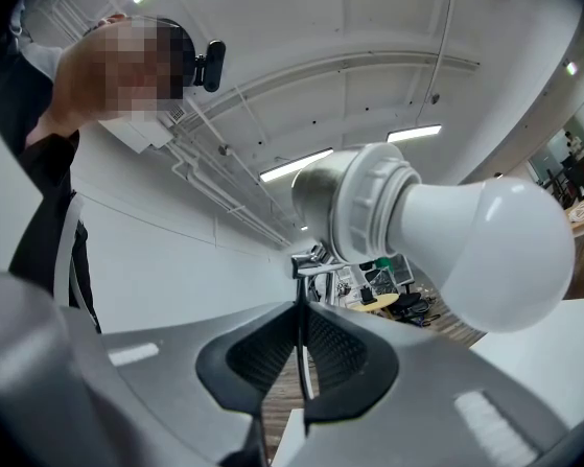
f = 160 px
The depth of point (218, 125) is 2.035 meters.
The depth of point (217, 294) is 2.442 meters.
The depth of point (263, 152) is 2.799 meters.
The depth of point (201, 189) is 2.171 meters.
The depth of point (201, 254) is 2.386 meters.
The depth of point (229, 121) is 2.028 meters.
